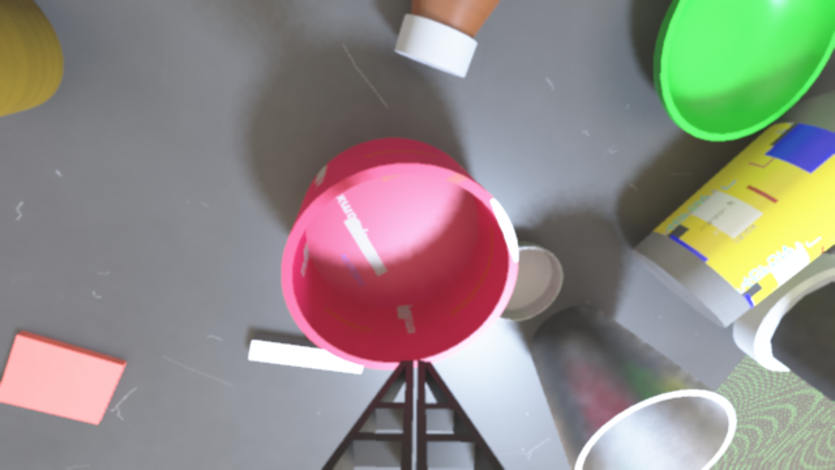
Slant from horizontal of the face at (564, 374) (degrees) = 81
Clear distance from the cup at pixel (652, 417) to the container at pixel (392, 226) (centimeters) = 6.4
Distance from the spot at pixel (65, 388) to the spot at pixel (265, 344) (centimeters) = 11.4
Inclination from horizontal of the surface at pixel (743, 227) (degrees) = 54
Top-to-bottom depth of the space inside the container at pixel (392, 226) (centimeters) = 4.4
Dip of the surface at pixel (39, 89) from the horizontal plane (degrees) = 86
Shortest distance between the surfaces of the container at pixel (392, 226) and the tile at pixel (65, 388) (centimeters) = 12.2
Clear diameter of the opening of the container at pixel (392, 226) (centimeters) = 9.1
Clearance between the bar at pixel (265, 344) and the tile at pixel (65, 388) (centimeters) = 6.8
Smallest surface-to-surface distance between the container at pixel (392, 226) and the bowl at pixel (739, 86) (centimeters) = 9.1
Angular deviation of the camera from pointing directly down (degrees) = 27
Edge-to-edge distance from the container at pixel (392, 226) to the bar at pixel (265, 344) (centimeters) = 3.4
